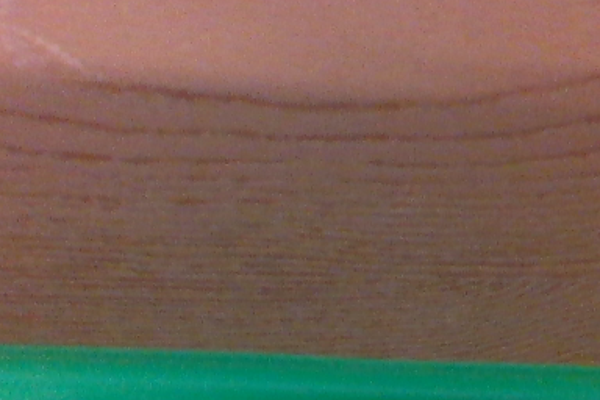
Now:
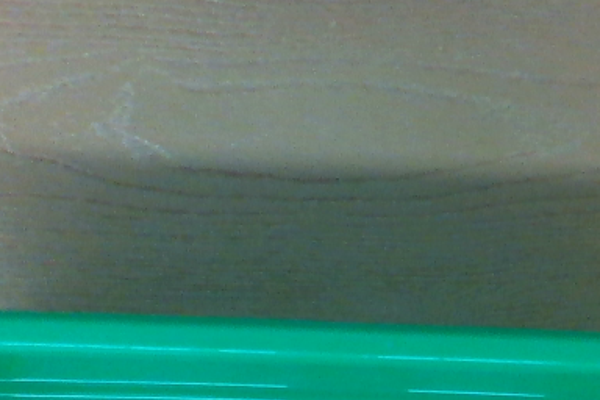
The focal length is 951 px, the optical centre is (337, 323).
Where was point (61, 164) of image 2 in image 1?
out of view
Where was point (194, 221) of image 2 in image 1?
[119, 172]
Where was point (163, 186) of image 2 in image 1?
[67, 115]
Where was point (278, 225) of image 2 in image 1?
[259, 181]
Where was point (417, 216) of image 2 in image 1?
[488, 165]
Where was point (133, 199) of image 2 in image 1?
[18, 136]
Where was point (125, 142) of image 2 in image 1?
[5, 42]
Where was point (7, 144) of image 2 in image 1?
out of view
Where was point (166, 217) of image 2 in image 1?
[73, 167]
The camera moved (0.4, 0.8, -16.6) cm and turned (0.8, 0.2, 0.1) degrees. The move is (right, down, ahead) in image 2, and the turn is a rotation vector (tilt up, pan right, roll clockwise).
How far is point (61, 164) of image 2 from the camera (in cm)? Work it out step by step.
Same point in image 1: out of view, so can't triangulate
Depth by eye ≈ 42.2 cm
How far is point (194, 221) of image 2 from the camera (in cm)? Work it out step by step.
Same point in image 1: (119, 172)
Lens distortion: small
Without the rotation = (119, 172) rotated by (-0.8, -0.2, -0.1) degrees = (116, 186)
Parallax in x = 116 - 194 = -78 px
Pixels from centre = 116 - 337 = -221 px
Depth = (focal length * move right - pixels from centre * move ahead) / parallax = (951 * 0.4 - (-221) * (-16.6)) / (-78) = (380.4 - 3668.6) / (-78) = -3288.2 / (-78) = 42.2 cm
